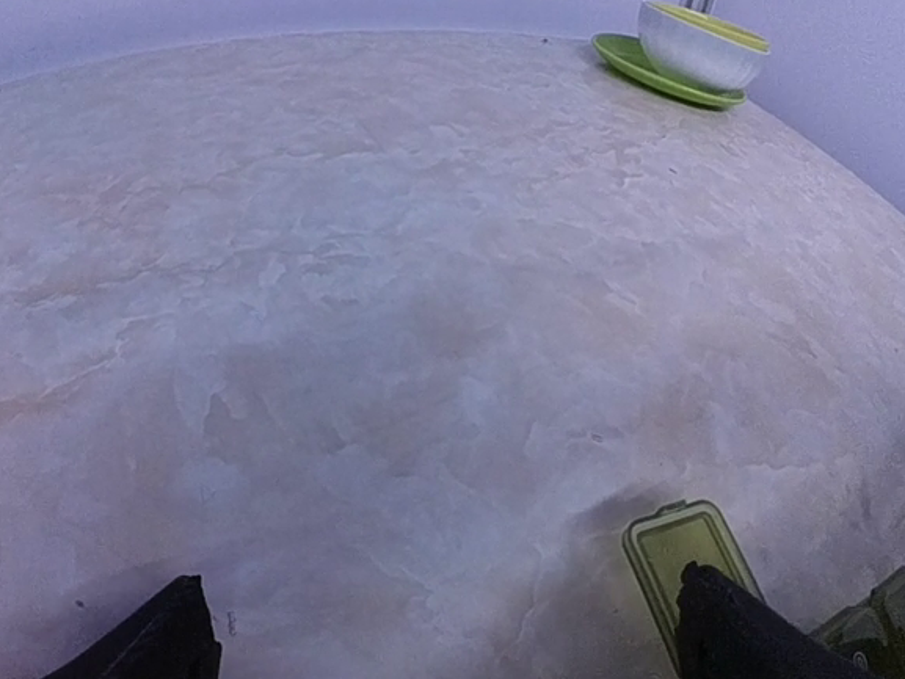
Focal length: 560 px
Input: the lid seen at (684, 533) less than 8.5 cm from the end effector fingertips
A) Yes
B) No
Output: A
